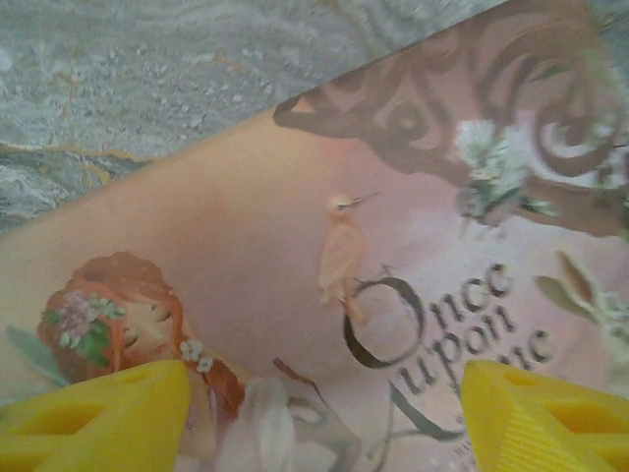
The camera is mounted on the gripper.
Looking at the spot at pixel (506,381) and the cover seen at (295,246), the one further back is the cover seen at (295,246).
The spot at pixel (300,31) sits 7 inches from the camera.
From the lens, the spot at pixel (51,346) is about 4 inches away.
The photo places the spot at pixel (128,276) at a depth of 4 inches.
